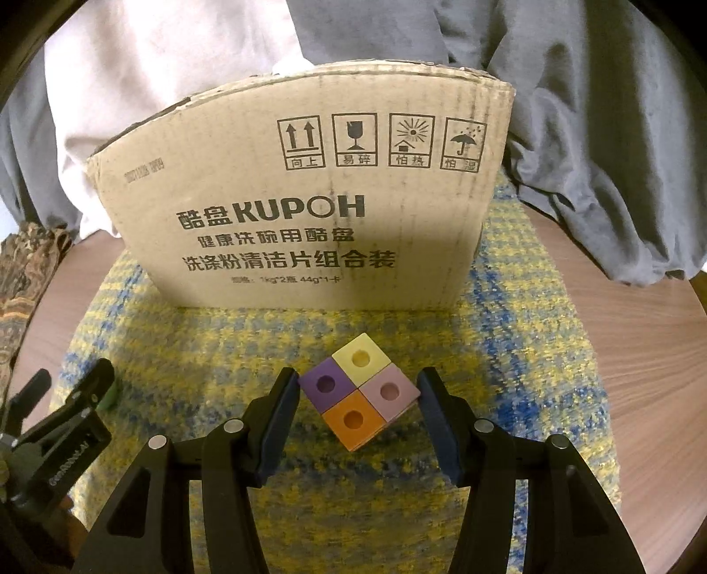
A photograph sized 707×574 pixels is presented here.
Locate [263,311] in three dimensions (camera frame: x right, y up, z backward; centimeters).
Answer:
(-6.9, -0.7, -19.4)

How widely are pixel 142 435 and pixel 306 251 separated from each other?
177mm

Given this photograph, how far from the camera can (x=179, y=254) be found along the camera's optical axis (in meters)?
0.146

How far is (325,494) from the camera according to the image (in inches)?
4.64

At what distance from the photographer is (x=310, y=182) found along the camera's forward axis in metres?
0.108

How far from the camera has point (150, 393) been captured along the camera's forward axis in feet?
0.502

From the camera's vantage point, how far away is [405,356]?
16.7cm

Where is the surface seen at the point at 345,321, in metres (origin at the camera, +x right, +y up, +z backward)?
(-0.007, -0.013, -0.186)

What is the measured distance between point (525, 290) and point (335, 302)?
0.507 ft

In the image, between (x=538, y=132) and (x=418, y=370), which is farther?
(x=538, y=132)

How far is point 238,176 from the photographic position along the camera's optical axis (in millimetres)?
105

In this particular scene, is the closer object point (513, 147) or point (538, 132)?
point (538, 132)

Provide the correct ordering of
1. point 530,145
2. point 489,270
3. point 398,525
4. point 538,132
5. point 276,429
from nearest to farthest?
1. point 276,429
2. point 398,525
3. point 489,270
4. point 538,132
5. point 530,145

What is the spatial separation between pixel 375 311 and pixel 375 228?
0.243 feet

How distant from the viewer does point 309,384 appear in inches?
4.40

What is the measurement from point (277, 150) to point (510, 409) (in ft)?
0.601

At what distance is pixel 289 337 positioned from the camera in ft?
0.592
